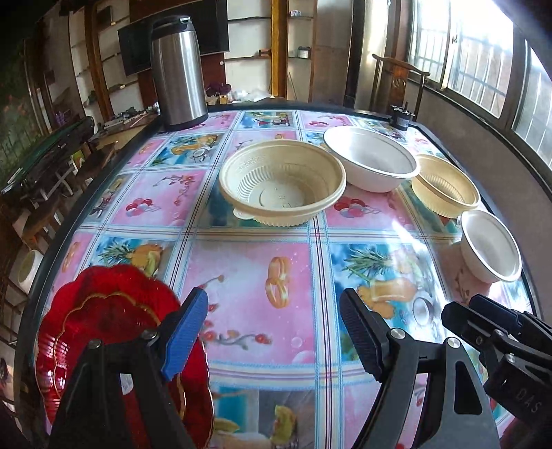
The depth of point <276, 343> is 16.0cm.
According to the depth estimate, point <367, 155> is 32.2cm from the camera.
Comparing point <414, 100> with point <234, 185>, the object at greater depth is point <414, 100>.
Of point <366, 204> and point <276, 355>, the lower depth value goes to point <276, 355>.
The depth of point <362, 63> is 128.3cm.
